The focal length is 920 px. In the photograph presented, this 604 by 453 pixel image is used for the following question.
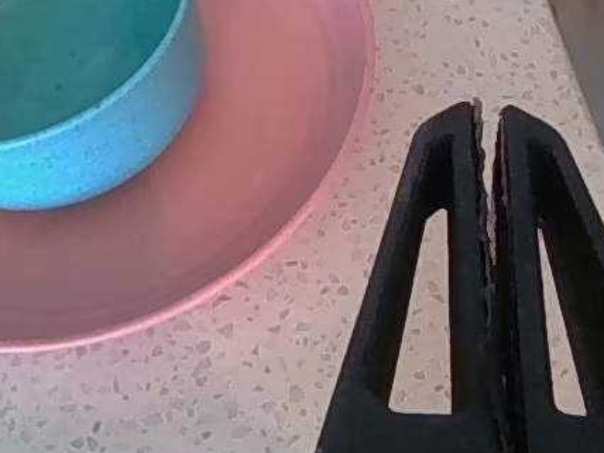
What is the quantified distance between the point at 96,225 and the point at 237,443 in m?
0.088

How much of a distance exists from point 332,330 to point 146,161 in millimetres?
79

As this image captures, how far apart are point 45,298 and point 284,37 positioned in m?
0.122

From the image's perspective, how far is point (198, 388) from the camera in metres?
0.283

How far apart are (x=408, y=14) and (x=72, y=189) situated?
141 mm

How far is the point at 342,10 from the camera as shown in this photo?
0.321 metres

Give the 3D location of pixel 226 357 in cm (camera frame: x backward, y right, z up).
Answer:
(-28.7, -2.2, -4.0)

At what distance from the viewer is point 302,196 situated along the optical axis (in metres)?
0.288

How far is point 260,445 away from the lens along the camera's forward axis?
27.4cm

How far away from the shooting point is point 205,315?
294 mm

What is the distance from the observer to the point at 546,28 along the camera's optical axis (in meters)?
0.334

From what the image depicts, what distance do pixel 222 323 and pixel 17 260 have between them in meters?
0.072

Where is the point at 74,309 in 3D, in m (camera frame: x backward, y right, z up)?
(-0.293, -0.070, -0.025)

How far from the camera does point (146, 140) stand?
0.285m

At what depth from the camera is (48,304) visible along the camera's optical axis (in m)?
0.297

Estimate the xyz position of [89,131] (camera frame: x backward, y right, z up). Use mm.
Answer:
(-263, -59, 27)

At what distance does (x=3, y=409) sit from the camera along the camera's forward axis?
287mm
